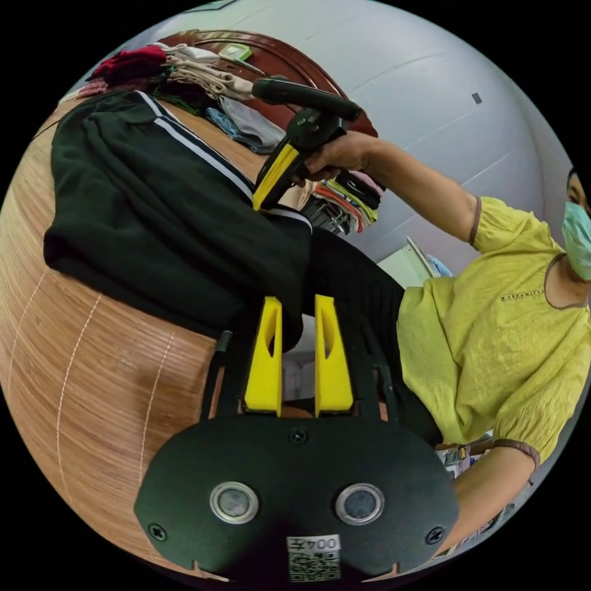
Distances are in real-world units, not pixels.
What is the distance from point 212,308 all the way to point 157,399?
0.308 feet

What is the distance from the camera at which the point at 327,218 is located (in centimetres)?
107.4

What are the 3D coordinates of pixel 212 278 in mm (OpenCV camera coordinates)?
(-83, -23, 157)

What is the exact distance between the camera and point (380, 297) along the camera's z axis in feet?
1.45

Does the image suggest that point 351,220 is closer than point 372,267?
No

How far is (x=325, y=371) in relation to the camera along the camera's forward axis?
0.242 feet

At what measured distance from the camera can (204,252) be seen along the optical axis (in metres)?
0.15

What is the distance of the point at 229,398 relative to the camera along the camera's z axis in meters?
0.06

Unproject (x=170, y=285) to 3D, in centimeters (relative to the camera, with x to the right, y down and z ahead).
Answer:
(-10.7, -1.4, 12.4)

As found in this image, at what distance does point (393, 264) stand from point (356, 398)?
136.4cm

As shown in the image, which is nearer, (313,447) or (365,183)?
(313,447)

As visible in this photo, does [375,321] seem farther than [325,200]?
No

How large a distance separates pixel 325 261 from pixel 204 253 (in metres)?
0.35

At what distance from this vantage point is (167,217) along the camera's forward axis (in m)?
0.13

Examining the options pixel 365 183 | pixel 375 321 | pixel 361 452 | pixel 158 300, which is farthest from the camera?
pixel 365 183

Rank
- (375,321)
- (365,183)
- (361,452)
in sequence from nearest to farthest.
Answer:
1. (361,452)
2. (375,321)
3. (365,183)

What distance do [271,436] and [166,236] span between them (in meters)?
0.18

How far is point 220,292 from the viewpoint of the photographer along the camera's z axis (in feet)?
0.52

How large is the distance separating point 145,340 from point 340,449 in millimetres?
157

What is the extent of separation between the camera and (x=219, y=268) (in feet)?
0.52

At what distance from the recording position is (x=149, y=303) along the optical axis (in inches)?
4.38

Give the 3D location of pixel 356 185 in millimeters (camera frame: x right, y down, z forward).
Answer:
(339, -677, 849)
